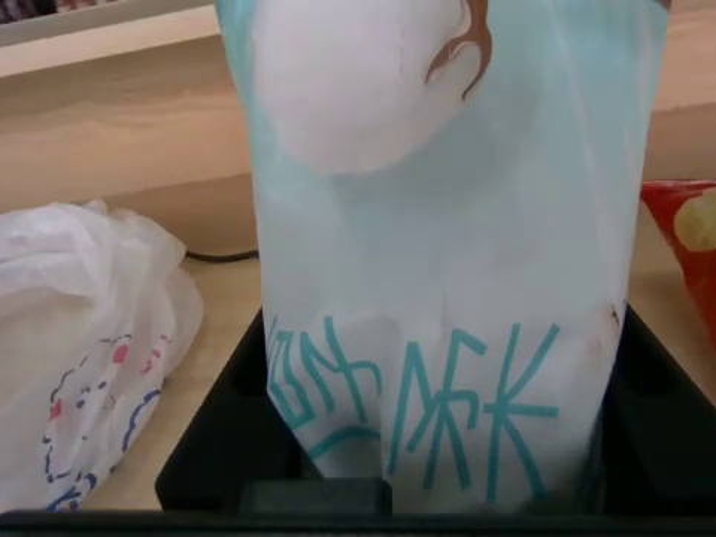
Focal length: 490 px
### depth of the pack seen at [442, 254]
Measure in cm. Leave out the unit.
6.7

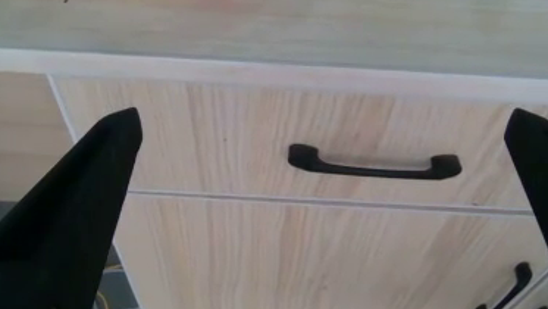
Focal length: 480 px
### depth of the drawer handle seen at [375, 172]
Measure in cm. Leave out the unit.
35.2

